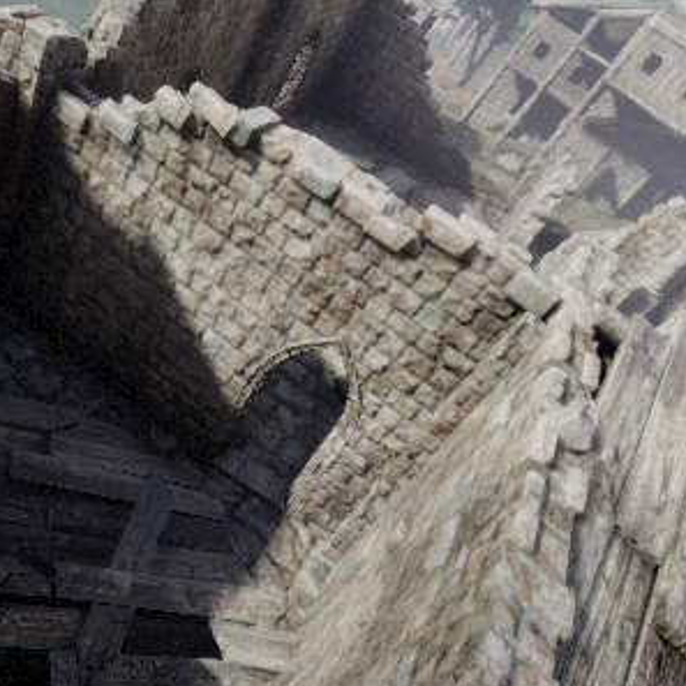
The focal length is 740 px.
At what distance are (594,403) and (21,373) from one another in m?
10.3

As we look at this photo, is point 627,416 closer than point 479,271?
Yes

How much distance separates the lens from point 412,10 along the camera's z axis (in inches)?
1134

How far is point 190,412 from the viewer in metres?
14.2

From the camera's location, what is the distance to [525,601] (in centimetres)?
653

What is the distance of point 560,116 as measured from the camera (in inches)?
1818

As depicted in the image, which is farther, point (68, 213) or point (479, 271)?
point (68, 213)

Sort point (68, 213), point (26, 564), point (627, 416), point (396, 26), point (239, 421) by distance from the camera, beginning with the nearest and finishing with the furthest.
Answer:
1. point (627, 416)
2. point (26, 564)
3. point (68, 213)
4. point (239, 421)
5. point (396, 26)

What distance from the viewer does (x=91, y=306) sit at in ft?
45.5

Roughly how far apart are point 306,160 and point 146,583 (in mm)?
7128

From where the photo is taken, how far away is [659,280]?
2941 centimetres

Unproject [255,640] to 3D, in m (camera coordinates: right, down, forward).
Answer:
(-1.50, 4.93, 12.00)

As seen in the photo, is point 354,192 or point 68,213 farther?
point 68,213

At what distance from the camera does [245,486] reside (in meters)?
14.6

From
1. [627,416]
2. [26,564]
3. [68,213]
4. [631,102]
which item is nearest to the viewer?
[627,416]

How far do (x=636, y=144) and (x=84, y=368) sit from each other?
115 feet

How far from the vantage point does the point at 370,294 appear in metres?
11.8

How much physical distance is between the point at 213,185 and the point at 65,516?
5.99 metres

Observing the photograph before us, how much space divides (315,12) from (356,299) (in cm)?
1497

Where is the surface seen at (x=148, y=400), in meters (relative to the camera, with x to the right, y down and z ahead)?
(-3.95, 1.16, 14.47)

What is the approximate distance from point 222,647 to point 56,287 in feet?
24.3

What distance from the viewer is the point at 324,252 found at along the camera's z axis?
11727mm

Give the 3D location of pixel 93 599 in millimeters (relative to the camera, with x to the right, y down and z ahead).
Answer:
(-3843, 3926, 10806)
